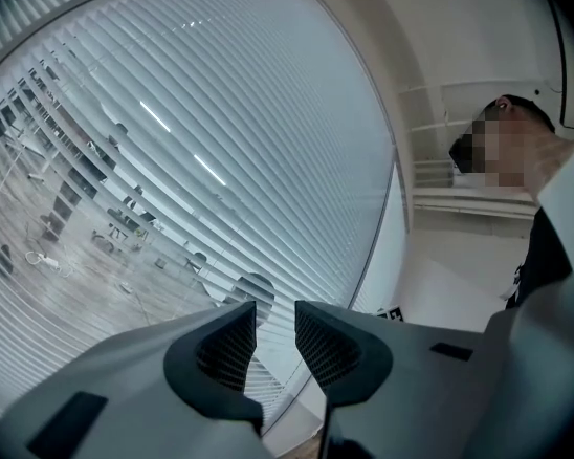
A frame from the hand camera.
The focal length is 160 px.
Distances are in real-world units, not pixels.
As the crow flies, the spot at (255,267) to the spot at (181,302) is 5.2 inches.
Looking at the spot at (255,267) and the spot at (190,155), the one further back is the spot at (255,267).
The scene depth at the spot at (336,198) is 16.6 inches.
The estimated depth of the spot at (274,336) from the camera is 13.1 inches.
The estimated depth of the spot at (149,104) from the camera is 5.0 inches.
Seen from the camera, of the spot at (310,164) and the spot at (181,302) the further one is the spot at (310,164).
